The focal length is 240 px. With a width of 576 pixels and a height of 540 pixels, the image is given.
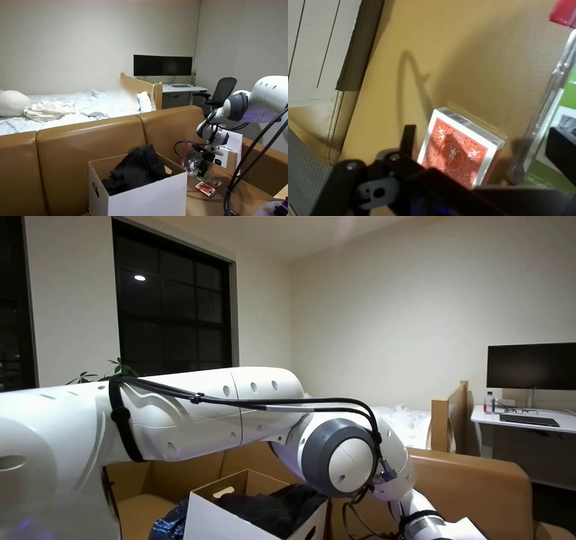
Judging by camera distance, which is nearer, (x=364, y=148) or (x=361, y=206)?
(x=361, y=206)

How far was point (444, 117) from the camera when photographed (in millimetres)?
214

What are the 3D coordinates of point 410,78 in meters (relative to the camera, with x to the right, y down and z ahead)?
(-0.026, -0.035, 0.290)

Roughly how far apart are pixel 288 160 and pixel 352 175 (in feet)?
6.301

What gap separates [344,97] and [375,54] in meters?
0.117

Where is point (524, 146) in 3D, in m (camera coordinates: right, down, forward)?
(0.076, 0.032, 0.198)

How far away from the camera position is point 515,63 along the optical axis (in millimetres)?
199

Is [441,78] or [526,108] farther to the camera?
[441,78]

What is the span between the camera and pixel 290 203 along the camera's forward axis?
1868mm

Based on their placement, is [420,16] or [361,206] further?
[420,16]

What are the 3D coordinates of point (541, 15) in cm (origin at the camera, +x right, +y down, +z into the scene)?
(8.4, -7.0, 18.3)

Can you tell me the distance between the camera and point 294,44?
0.917 feet

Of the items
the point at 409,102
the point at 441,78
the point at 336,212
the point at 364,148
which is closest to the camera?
the point at 336,212

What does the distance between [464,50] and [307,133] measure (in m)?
0.371

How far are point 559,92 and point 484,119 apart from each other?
0.065 meters

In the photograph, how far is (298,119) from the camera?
1.562 ft

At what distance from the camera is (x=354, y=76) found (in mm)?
389

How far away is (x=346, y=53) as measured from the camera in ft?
1.159

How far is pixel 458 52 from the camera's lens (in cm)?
23.5

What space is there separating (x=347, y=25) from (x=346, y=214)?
0.294 m

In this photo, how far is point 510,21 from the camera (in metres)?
0.199

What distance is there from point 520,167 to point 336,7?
0.273 meters

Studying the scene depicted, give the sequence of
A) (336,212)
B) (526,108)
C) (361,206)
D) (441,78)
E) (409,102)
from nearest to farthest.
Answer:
(336,212) < (361,206) < (526,108) < (441,78) < (409,102)
